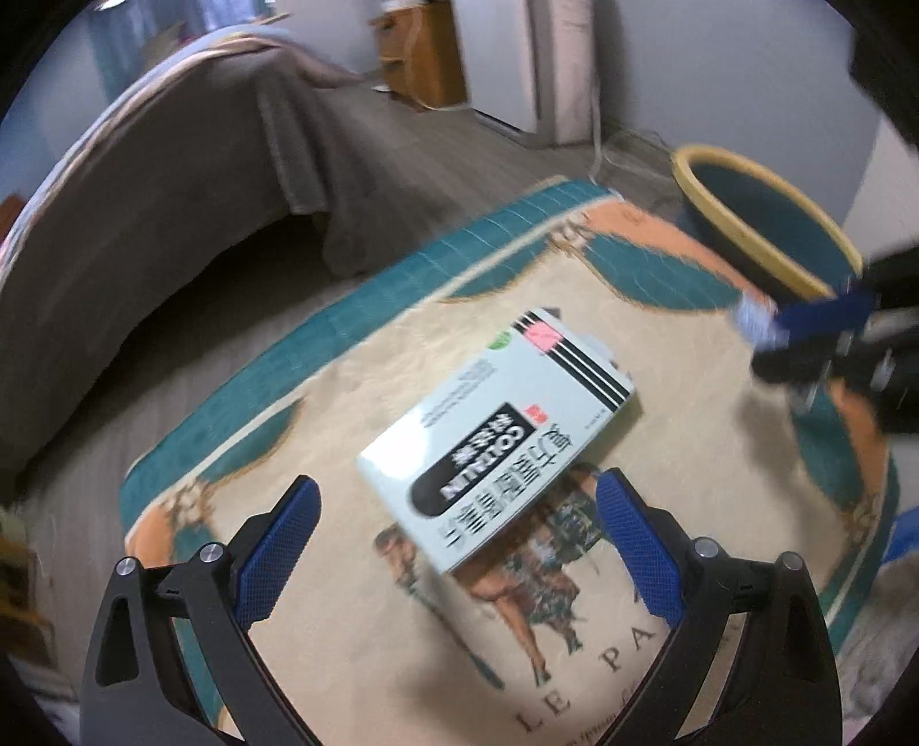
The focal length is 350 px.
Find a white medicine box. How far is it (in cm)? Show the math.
Pixel: (500, 431)
Edge pixels: (449, 377), (548, 489)
Size in the image = sqrt((548 - 449)**2 + (489 - 377)**2) = 149 px
True size ~ 7.0 cm
Distance = focal length * true size / size in the image = 350 * 7.0 / 149 = 16.4 cm
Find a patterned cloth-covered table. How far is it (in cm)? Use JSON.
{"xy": [678, 299], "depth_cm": 19.6}
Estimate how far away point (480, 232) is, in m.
0.237
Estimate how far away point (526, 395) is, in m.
0.163
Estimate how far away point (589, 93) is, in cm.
68.8
